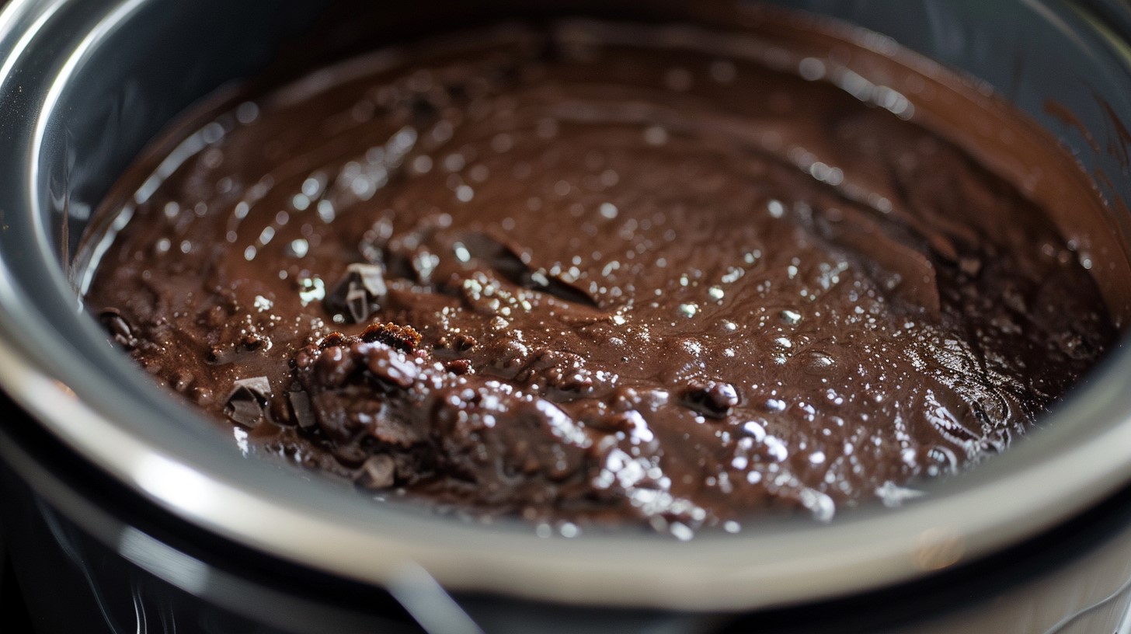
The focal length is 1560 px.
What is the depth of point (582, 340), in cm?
34.4
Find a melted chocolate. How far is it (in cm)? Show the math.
Pixel: (610, 275)
Opposite edges: (103, 259), (1101, 299)
Span in the image = sqrt((1101 - 103)^2 + (299 - 259)^2) = 999 px
True span ≈ 23.5 cm
Depth = focal length * true span / span in the image = 1560 * 23.5 / 999 = 36.7 cm
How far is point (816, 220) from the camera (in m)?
0.392
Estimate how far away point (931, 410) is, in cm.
33.0
